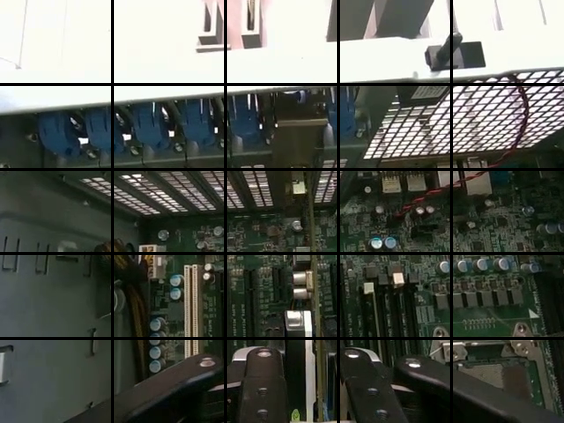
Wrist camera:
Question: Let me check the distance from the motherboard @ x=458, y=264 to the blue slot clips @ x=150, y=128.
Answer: 0.213 m

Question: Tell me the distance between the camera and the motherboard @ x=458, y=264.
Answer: 0.239 m

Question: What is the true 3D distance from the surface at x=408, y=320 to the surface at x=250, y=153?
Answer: 0.164 m

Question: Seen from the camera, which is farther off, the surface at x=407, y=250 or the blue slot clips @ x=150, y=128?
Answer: the surface at x=407, y=250

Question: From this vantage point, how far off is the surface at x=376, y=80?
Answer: 0.116 m

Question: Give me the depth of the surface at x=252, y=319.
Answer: 0.244 m

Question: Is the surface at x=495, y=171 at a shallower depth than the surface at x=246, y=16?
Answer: yes

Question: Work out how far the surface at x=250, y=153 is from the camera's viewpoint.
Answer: 0.156 m

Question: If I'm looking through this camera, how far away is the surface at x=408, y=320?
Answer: 0.237 m

